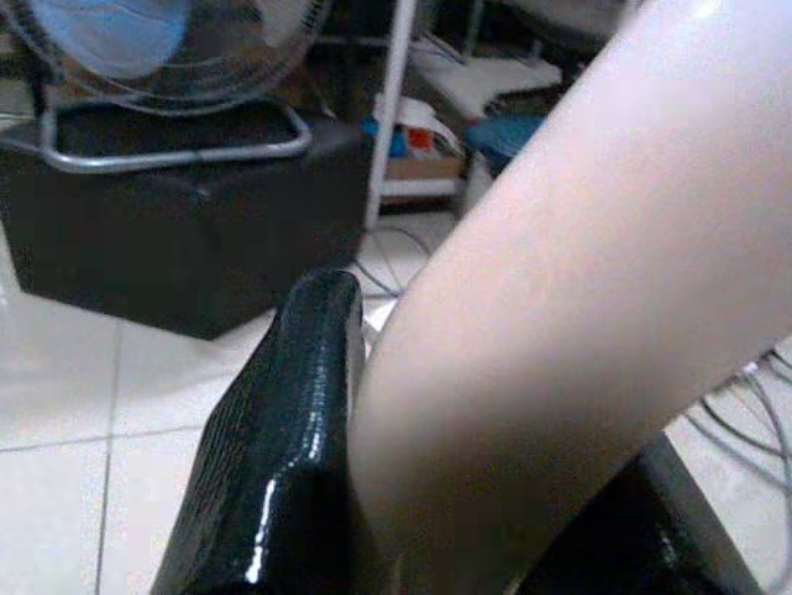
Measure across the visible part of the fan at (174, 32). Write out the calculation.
True span ≈ 37.1 cm
Edges: (19, 32), (316, 32)
Span in pixels = 316 - 19 = 297 px
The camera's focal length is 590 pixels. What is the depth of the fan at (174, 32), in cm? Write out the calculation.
Depth = focal length · true span / span in pixels = 590 · 37.1 / 297 = 73.7 cm
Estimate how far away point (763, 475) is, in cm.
84.9
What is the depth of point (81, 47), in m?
0.738
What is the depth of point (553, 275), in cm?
6.6
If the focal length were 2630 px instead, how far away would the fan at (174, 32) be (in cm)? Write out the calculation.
Depth = focal length · true span / span in pixels = 2630 · 37.1 / 297 = 328.5 cm
